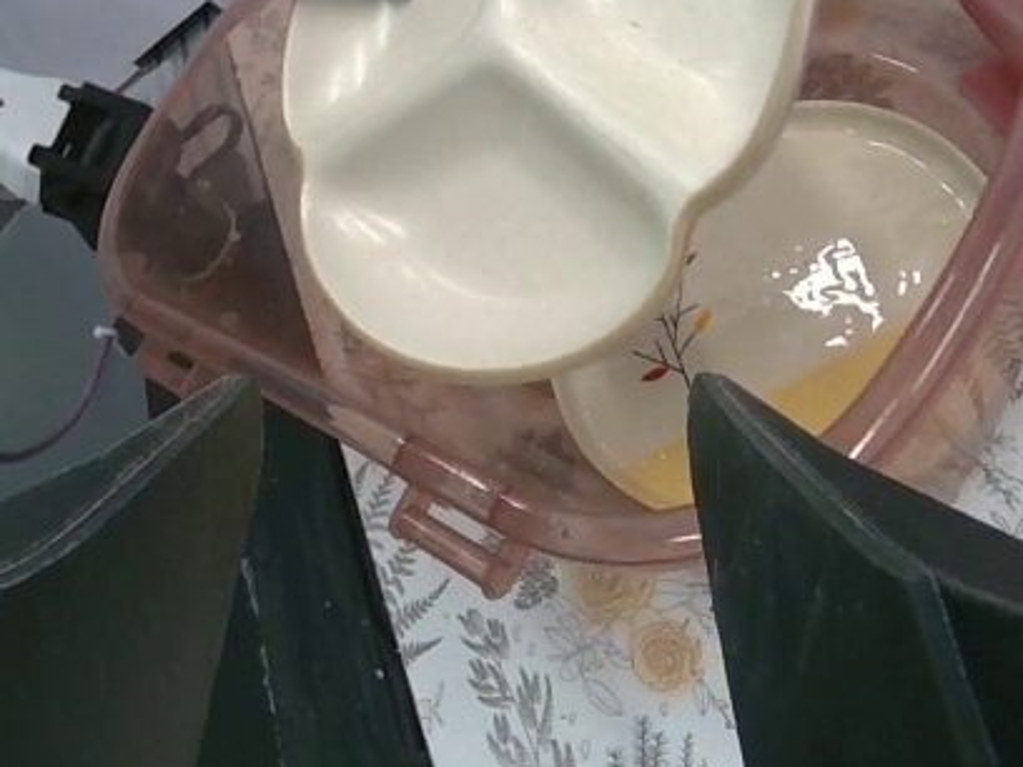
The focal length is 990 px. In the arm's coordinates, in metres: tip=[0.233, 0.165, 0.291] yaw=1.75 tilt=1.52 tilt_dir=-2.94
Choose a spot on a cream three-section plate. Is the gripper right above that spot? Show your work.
Cream three-section plate: at (517, 134)
Spot straight below the gripper: (876, 737)
Error right in the picture ≈ -0.034 m
Error up in the picture ≈ 0.143 m
Picture right, in the arm's axes = (cos(yaw), sin(yaw)) = (cos(1.75), sin(1.75)) = (-0.178, 0.984)
Picture up, in the arm's axes = (-sin(yaw), cos(yaw)) = (-0.984, -0.178)
Move = error right × picture right + error up × picture up = -0.034 × (-0.178, 0.984) + 0.143 × (-0.984, -0.178) = (-0.135, -0.059) m
Goal = tip + move = (0.233, 0.165) + (-0.135, -0.059) = (0.098, 0.106) m
Distance to move = √((-0.135)² + (-0.059)²) = 0.147 m
Lined up (within 0.02 m)? 0.147 ≥ 0.02, so no
